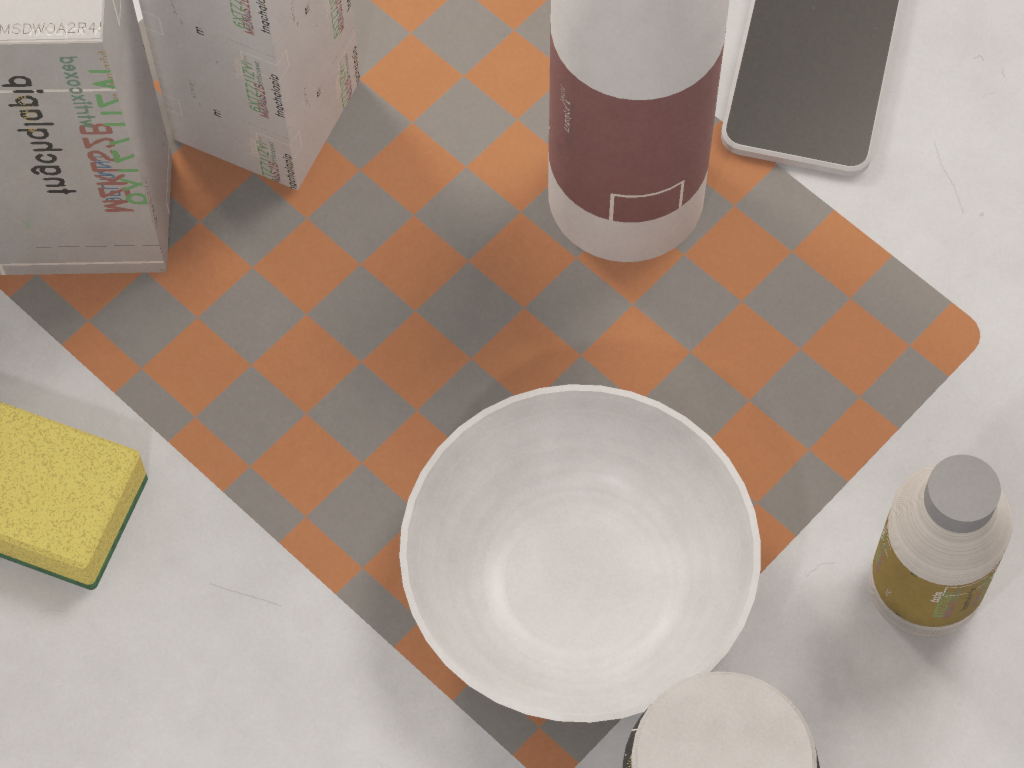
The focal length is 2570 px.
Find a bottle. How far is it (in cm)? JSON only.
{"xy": [940, 547], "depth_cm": 107.7}
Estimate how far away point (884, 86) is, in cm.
126.7
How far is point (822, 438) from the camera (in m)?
1.196
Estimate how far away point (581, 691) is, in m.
1.130
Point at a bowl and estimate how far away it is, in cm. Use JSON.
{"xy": [579, 552], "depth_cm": 116.9}
